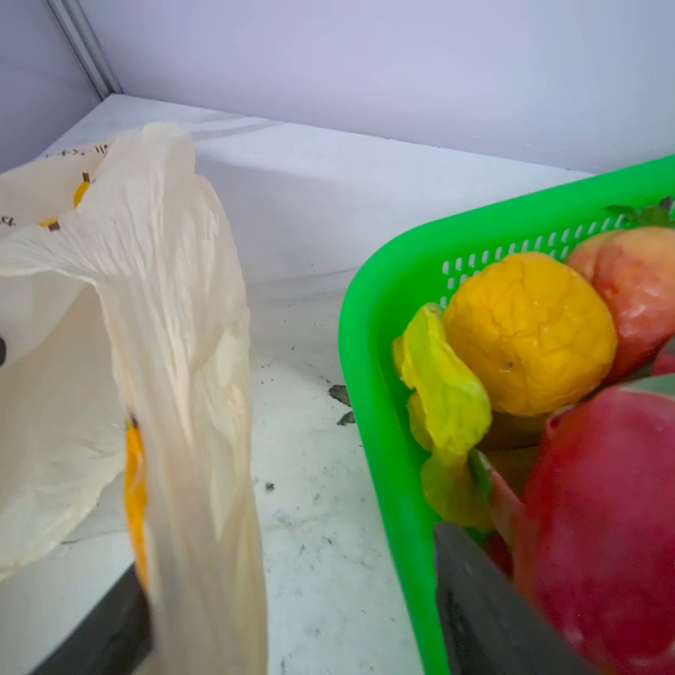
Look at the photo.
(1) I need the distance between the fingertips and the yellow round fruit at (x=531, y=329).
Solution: 0.113 m.
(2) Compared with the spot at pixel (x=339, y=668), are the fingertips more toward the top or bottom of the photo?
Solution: Top.
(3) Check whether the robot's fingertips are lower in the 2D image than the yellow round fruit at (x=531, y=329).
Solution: Yes.
